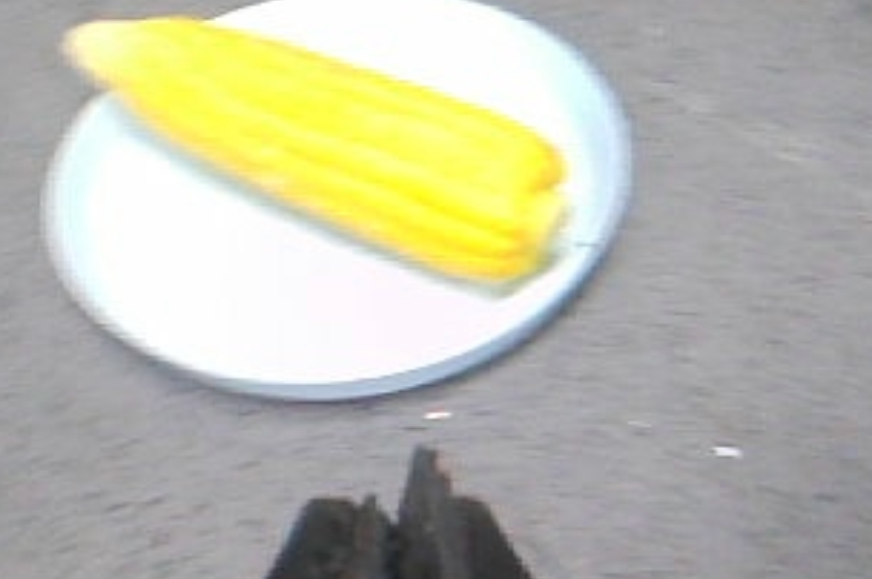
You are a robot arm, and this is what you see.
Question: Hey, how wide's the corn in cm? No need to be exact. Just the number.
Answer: 5

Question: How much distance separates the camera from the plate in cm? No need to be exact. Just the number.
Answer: 44

